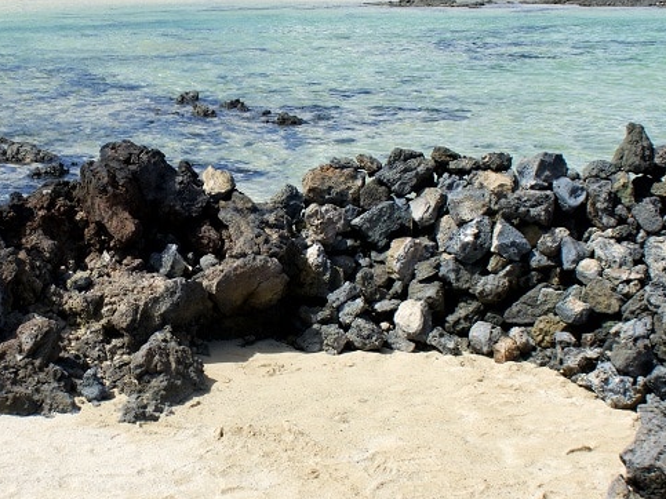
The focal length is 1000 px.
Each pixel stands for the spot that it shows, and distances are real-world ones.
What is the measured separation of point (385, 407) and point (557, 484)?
3.63 feet

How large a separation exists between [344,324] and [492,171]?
205 cm

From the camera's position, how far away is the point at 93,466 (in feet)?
15.7

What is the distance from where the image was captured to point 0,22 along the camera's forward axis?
2838 centimetres

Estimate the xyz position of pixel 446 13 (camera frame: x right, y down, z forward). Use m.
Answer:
(3.71, -7.97, 34.48)

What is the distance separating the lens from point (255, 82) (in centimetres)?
1827

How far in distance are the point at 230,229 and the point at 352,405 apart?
6.69 ft

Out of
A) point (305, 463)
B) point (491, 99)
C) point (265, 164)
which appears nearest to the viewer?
point (305, 463)

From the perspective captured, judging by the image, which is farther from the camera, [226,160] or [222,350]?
[226,160]

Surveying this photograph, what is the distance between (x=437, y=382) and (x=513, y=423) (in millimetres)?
661

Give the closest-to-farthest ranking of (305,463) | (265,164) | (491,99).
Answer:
(305,463)
(265,164)
(491,99)

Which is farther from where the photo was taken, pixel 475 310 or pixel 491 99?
pixel 491 99

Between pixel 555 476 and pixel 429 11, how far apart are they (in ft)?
103

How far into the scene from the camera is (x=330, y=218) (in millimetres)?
7210

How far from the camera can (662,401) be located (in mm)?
5653

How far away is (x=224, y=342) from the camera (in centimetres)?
653

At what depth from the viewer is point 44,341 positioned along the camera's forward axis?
222 inches

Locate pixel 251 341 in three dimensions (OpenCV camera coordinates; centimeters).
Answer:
(-55, 61, 663)

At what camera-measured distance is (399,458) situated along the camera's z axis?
5026 mm

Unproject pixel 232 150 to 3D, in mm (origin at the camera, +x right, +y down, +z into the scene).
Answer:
(-1273, -1236, 12433)

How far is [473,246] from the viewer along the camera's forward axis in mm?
6797

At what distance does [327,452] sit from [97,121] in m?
10.3
